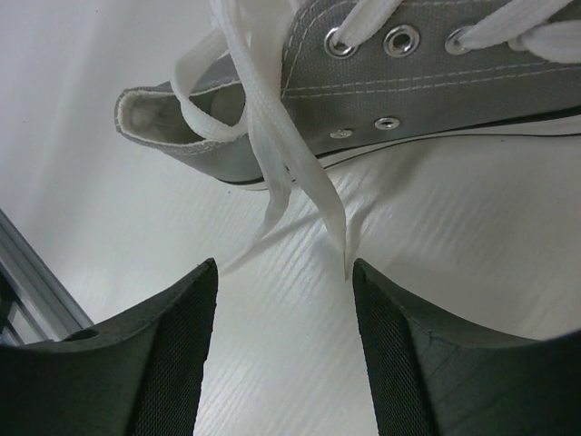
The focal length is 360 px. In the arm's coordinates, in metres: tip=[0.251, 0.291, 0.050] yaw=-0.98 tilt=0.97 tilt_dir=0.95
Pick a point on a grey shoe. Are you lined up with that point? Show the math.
Grey shoe: pixel (412, 84)
Spot straight below the gripper: (319, 259)
Gap right in the image ≈ 0.055 m
Gap up in the image ≈ 0.062 m
Image right, in the arm's axes = (cos(yaw), sin(yaw)) = (cos(-0.98), sin(-0.98)) = (0.557, -0.830)
Image up, in the arm's axes = (-sin(yaw), cos(yaw)) = (0.830, 0.557)
Move = gap right × image right + gap up × image up = 0.055 × (0.557, -0.830) + 0.062 × (0.830, 0.557) = (0.082, -0.011) m
Target = tip + move = (0.251, 0.291) + (0.082, -0.011) = (0.333, 0.280) m
Distance to move = √(0.082² + (-0.011)²) = 0.083 m
Lined up (within 0.02 m)? 0.083 ≥ 0.02, so no
